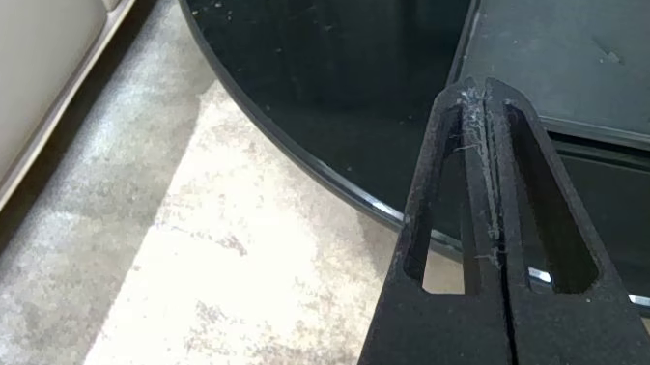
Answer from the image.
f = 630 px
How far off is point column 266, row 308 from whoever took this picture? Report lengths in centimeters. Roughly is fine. 83 centimeters
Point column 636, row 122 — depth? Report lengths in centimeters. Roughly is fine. 38 centimeters
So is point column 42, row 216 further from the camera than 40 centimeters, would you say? yes
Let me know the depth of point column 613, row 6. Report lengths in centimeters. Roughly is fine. 44 centimeters
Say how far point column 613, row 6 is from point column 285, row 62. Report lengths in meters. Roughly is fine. 0.25 meters
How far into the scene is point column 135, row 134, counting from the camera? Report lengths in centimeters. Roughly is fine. 101 centimeters
